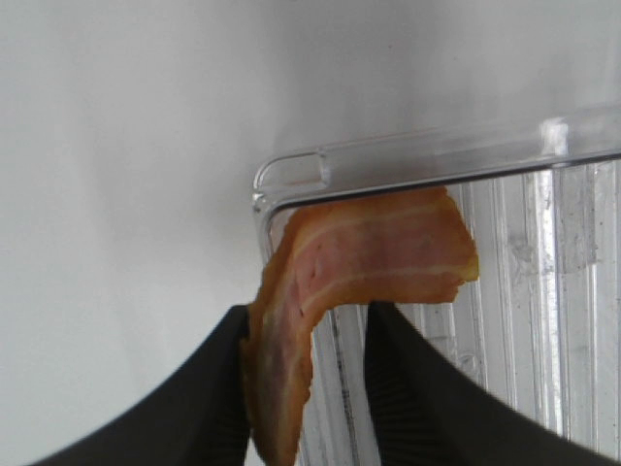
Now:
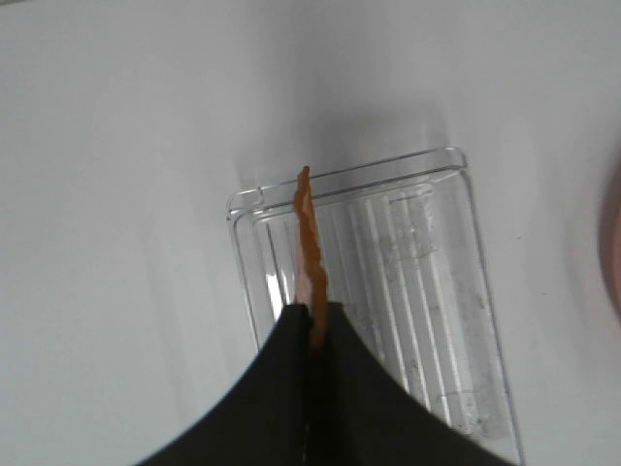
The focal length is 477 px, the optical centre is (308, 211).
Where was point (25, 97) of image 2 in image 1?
out of view
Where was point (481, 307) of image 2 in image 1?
out of view
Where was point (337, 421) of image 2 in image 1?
on the gripper
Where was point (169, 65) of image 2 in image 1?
out of view
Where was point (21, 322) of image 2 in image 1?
out of view
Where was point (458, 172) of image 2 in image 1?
out of view
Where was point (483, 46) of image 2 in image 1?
out of view
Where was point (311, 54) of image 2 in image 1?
out of view
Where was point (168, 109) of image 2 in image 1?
out of view
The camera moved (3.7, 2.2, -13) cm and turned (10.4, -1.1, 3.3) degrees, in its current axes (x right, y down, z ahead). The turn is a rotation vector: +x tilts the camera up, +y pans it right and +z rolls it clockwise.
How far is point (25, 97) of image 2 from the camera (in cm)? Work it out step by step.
In image 1: out of view, so can't triangulate
Depth ≈ 30.6 cm
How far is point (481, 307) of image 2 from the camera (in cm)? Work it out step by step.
In image 1: out of view, so can't triangulate
Depth ≈ 31.5 cm
